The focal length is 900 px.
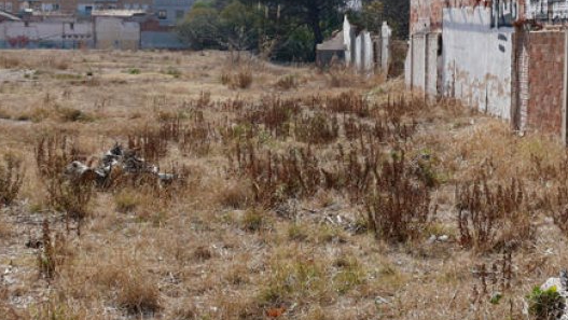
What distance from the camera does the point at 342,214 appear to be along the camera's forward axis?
32.9 feet

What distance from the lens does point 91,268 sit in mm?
7677

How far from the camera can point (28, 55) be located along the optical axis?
56.7 m

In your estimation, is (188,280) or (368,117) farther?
(368,117)

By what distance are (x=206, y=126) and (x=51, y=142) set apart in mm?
4277

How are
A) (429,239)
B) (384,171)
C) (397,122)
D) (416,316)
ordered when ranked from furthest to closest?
(397,122) → (384,171) → (429,239) → (416,316)

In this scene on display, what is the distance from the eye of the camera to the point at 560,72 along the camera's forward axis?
13.4 m

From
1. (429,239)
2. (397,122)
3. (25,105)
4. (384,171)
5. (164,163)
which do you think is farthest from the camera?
(25,105)

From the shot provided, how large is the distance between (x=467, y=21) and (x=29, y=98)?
11907 mm

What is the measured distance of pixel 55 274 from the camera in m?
7.74

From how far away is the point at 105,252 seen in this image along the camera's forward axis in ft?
27.5

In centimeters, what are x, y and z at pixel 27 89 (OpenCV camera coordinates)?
(-785, -220, 2853)

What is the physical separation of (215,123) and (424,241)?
9867mm

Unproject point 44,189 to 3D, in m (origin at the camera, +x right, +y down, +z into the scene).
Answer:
(-2.93, 0.34, 11.48)

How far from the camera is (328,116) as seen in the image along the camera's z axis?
19.2 metres

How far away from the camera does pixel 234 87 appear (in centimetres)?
3197

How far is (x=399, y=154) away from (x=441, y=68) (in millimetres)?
9869

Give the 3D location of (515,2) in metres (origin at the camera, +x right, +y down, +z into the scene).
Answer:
(4.33, -2.94, 16.31)

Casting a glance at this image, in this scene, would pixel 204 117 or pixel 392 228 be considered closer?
pixel 392 228

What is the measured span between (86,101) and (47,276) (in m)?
17.3

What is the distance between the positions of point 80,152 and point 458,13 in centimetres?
1120

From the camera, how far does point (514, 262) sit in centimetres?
734

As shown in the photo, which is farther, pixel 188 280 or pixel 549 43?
pixel 549 43
